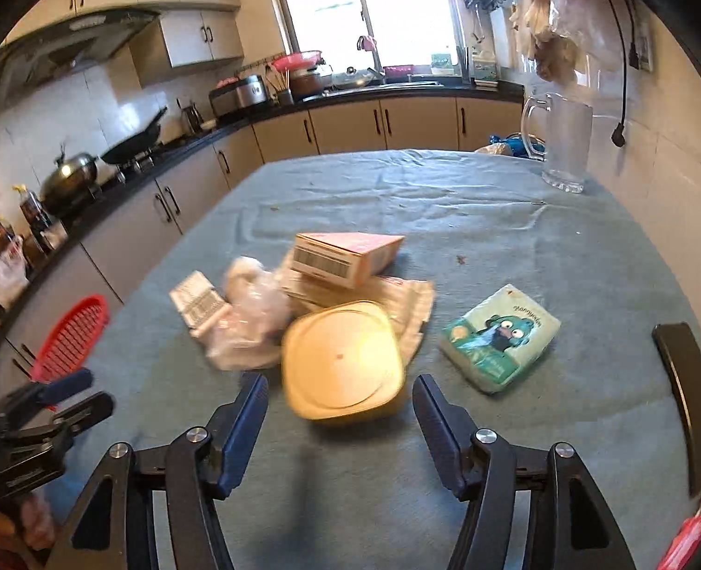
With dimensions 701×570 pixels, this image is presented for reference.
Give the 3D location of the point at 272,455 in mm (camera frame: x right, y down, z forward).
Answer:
(-46, 100, 141)

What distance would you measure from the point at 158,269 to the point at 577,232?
538 millimetres

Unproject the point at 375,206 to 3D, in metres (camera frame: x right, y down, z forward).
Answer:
(0.031, -0.097, 0.343)

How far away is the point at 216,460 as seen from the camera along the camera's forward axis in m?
0.063

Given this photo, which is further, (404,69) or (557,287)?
(404,69)

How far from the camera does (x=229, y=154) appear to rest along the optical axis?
4.057 feet

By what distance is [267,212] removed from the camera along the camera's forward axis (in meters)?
0.381

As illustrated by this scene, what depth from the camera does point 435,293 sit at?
22.1 centimetres

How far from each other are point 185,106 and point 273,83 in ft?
2.107

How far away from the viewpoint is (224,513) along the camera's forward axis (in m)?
0.112

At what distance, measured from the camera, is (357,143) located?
1.344m

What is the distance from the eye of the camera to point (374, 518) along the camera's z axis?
0.357ft

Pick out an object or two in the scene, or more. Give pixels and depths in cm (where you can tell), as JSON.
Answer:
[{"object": "yellow lidded tub", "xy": [343, 360], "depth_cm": 14.5}, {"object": "green tissue pack", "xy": [501, 339], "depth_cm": 15.8}, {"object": "pink box", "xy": [350, 257], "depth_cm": 16.5}, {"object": "glass pitcher", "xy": [566, 141]}]

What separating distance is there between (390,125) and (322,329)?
1370mm

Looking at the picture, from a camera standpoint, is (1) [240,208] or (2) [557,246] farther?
(1) [240,208]

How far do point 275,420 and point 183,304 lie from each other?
12.2cm

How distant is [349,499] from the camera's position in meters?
0.118
